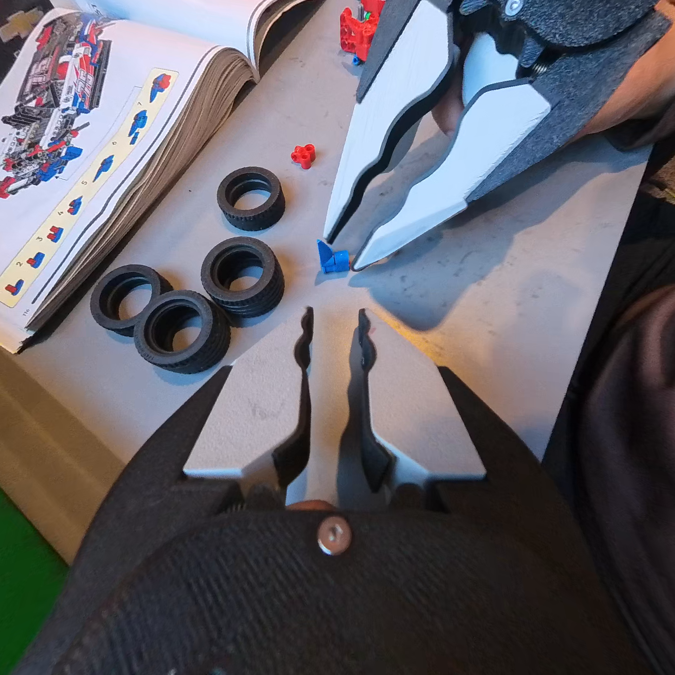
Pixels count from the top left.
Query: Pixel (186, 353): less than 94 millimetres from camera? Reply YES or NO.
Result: NO
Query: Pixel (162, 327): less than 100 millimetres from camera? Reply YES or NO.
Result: NO
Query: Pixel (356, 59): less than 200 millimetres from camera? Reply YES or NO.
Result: NO
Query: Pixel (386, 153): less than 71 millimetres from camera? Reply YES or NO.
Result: NO
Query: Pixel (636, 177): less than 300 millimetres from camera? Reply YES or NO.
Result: YES
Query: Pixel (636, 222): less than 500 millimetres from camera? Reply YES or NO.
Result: YES
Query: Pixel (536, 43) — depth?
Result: 104 millimetres
